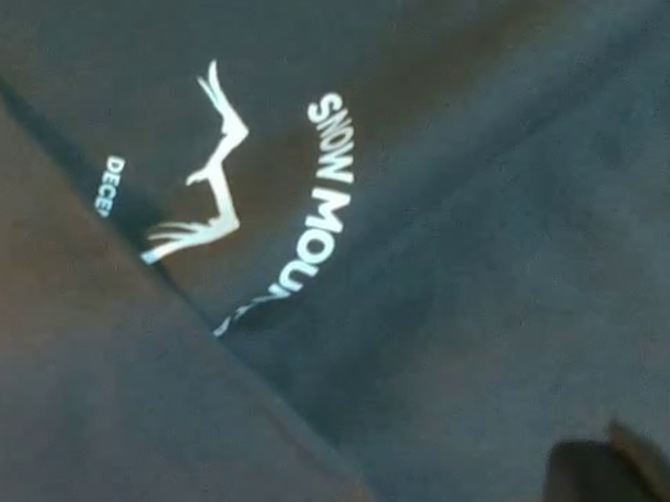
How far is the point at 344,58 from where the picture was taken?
309 mm

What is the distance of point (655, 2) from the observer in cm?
30.6

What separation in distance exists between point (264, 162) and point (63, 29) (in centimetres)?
6.1

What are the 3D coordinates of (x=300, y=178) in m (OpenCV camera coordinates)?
(-0.008, -0.018, 0.308)

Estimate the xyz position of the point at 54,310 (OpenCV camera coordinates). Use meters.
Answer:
(-0.070, 0.015, 0.309)

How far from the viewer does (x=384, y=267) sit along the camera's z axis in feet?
1.010

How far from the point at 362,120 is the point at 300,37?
0.085ft

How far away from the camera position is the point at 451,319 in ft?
1.011

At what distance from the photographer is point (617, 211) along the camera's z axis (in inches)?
12.11

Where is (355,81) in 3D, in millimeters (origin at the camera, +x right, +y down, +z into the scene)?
(5, -42, 309)

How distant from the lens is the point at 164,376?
0.307 meters

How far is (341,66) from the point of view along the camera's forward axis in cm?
30.9

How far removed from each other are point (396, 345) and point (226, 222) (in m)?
0.052

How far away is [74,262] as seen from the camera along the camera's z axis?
309mm

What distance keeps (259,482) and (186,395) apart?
1.08 inches

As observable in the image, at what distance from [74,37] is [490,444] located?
14.4 cm

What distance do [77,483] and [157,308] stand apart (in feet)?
0.155

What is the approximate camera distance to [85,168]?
1.016 ft
